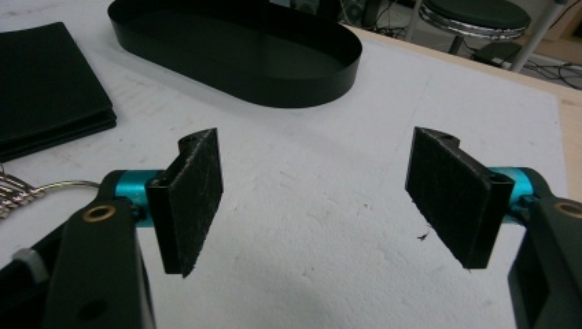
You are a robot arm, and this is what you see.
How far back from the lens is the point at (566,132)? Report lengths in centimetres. ~27.6 cm
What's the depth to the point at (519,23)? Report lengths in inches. ~33.1 in
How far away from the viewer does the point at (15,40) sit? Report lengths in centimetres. ~29.0 cm
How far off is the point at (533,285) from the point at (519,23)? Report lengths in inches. ~41.9 in
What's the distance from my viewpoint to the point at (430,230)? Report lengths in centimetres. ~18.6 cm
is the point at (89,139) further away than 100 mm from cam yes
